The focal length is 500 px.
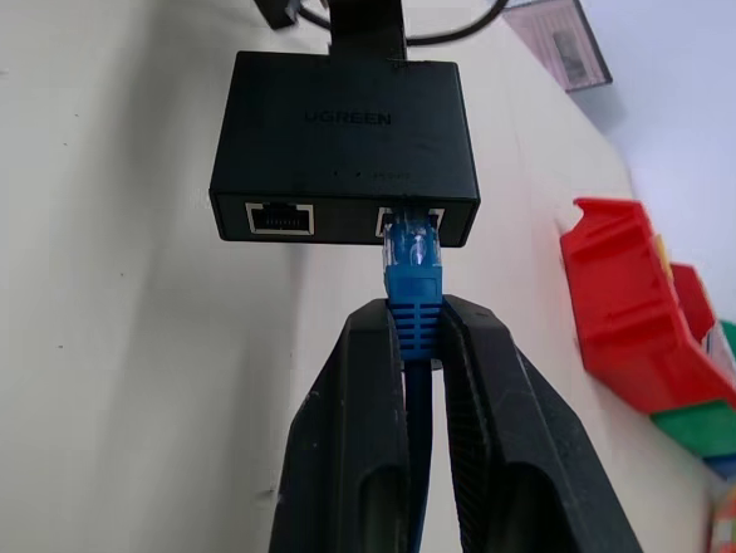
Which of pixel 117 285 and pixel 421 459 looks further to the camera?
pixel 117 285

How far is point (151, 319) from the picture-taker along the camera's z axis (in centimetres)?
15.3

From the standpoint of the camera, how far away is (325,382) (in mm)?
74

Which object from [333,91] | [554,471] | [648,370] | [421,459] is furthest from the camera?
[648,370]

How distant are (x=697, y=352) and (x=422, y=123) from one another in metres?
0.31

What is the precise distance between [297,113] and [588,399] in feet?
1.08

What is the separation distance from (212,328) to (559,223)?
15.35 inches

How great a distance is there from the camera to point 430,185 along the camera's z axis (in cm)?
11.0

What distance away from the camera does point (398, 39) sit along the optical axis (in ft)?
0.56

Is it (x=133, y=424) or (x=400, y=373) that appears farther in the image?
(x=133, y=424)

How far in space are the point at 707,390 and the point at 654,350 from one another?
0.07 metres

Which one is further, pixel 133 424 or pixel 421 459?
pixel 133 424

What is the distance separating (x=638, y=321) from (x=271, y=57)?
12.42 inches

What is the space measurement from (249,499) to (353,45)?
0.15 meters

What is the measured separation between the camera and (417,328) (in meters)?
0.09

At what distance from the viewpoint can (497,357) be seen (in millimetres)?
73

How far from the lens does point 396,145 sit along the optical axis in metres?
0.12

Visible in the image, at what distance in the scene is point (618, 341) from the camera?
35.9cm

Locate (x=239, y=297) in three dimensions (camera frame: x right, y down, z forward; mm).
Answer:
(-46, 7, 178)

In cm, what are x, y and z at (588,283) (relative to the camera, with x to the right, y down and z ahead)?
(17.8, 0.5, 40.0)

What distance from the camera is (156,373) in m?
0.15

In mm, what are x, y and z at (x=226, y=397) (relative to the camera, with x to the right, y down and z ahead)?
(-45, 39, 159)

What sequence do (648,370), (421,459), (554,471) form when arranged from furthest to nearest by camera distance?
(648,370) > (421,459) > (554,471)
